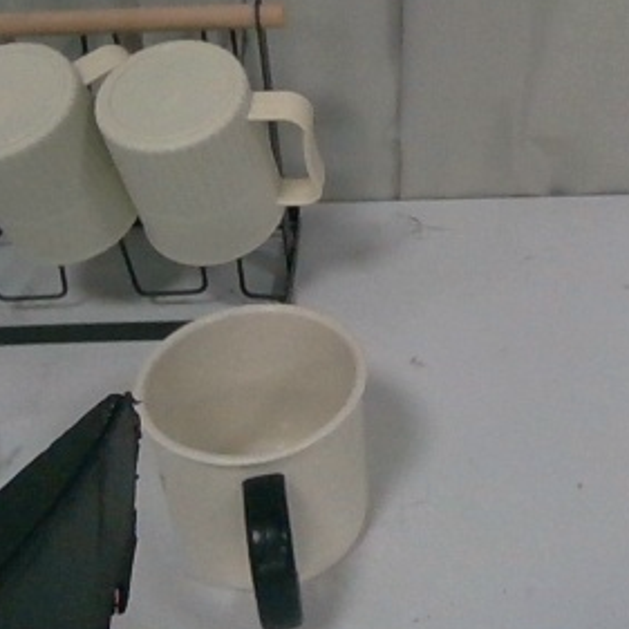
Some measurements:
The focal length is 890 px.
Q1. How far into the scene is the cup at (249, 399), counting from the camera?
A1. 0.427 m

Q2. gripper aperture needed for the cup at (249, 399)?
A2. 0.081 m

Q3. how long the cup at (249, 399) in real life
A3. 0.118 m

